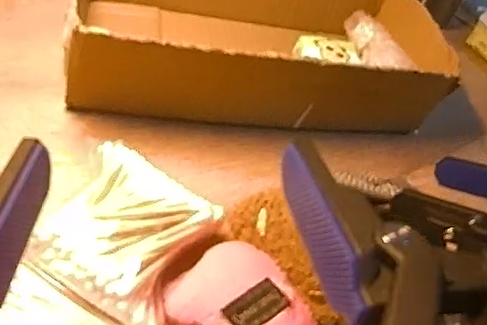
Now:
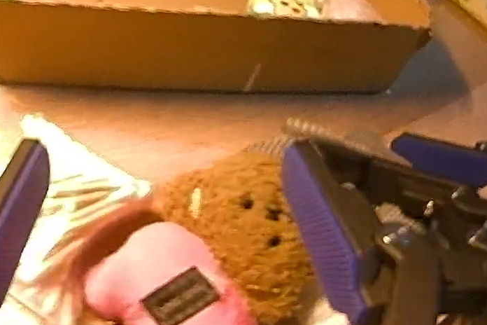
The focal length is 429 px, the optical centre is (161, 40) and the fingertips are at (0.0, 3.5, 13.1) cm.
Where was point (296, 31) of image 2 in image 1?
[345, 76]
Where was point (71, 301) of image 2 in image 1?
[155, 313]
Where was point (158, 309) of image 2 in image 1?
[237, 317]
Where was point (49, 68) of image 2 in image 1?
[119, 98]
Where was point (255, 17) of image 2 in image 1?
[311, 62]
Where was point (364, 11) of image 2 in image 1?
[401, 59]
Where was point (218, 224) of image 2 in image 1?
[285, 239]
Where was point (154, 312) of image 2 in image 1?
[234, 319]
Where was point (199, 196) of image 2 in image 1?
[266, 215]
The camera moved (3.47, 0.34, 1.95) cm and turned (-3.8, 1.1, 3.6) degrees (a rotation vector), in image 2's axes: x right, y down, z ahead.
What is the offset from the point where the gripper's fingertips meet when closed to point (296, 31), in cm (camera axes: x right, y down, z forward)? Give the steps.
Match in image 1: (345, 76)
Lens distortion: too large to triangulate
Depth ≈ 21.2 cm
Right of the camera ≈ 6.9 cm
Down from the camera ≈ -0.5 cm
Offset = (right, down, depth) - fingertips = (6.9, -0.5, 21.2) - (0.0, 3.5, 13.1) = (6.9, -4.0, 8.1) cm
Between the fingers? no
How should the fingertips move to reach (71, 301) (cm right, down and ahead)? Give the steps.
Match in image 1: (155, 313)
Lens distortion: too large to triangulate
Depth ≈ 13.6 cm
Right of the camera ≈ -3.4 cm
Down from the camera ≈ 9.7 cm
Offset = (right, down, depth) - fingertips = (-3.4, 9.7, 13.6) - (0.0, 3.5, 13.1) = (-3.4, 6.2, 0.5) cm
Between the fingers? no
